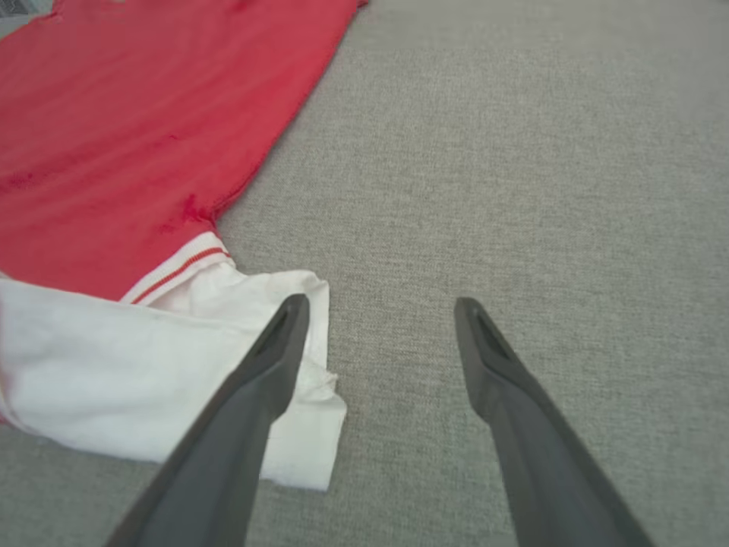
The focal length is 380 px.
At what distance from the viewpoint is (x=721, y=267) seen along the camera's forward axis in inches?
5.94

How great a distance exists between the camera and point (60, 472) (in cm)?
14.1

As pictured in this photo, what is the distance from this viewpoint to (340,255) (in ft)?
0.548

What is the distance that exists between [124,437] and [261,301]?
63 millimetres

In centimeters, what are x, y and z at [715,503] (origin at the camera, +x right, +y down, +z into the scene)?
(11.2, 7.4, 11.3)

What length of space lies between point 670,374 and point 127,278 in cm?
22.1

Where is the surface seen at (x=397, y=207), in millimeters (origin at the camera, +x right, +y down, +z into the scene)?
(16, -32, 177)

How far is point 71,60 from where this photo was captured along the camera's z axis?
0.288 meters

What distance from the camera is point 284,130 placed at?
21.2 cm

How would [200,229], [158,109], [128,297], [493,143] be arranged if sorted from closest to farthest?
[128,297], [200,229], [493,143], [158,109]

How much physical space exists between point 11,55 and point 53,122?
0.500 feet

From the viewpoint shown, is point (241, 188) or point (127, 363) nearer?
point (127, 363)

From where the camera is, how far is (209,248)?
0.522 feet

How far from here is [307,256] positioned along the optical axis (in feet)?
0.554

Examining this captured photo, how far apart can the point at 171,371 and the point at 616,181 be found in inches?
8.21

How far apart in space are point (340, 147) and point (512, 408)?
16.4cm

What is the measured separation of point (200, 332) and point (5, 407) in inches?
2.62

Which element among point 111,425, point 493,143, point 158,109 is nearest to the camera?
point 111,425

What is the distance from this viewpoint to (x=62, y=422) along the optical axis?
12.2cm

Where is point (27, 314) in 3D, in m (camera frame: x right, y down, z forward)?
(-0.111, 0.013, 0.121)

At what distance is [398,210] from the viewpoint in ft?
0.579

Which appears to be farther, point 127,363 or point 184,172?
point 184,172
